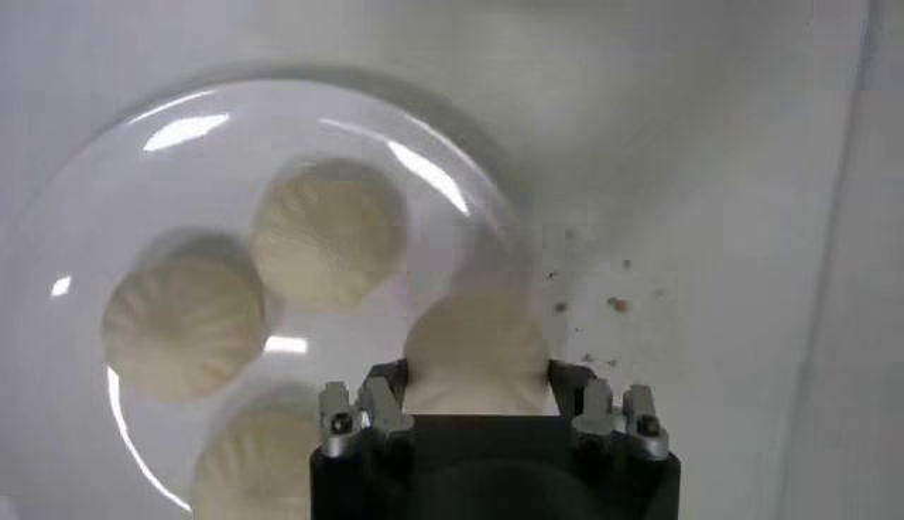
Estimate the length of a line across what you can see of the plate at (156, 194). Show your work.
Physical size ≈ 17.8 cm
Edges: (110, 129), (288, 395)
Size in pixels = √((288 − 110)² + (395 − 129)²) = 320 px
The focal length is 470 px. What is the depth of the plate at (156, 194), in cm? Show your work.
Depth = focal length × physical size ÷ size in pixels = 470 × 17.8 ÷ 320 = 26.1 cm
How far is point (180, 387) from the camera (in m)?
0.237
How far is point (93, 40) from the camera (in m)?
0.273
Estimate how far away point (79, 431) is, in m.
0.261
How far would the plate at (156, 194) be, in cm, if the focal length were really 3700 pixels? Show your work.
Depth = focal length × physical size ÷ size in pixels = 3700 × 17.8 ÷ 320 = 205.8 cm
